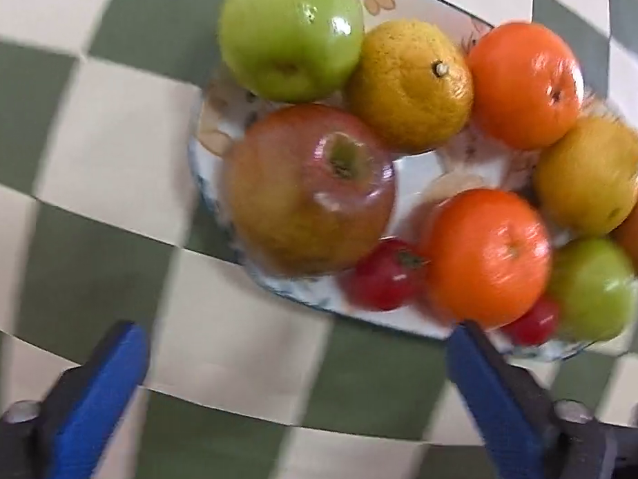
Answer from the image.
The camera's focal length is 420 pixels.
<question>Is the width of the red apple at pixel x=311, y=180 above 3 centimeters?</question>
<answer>Yes.</answer>
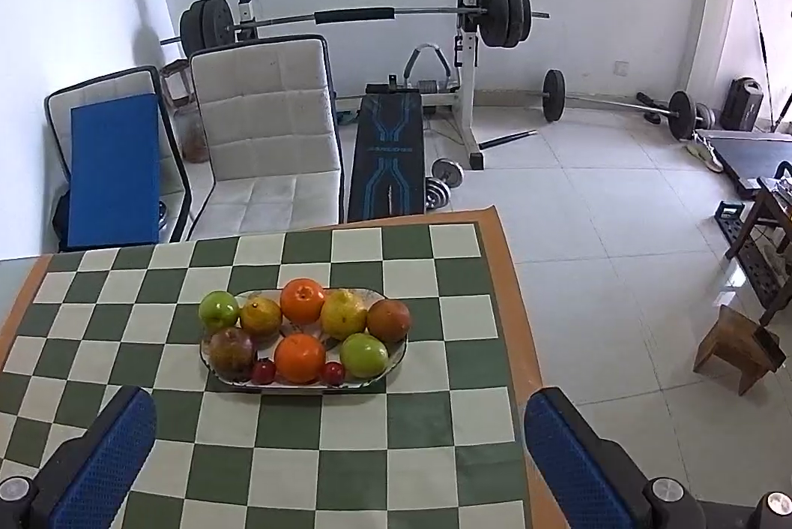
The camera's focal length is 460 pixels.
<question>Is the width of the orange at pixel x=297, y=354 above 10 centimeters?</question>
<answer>No.</answer>
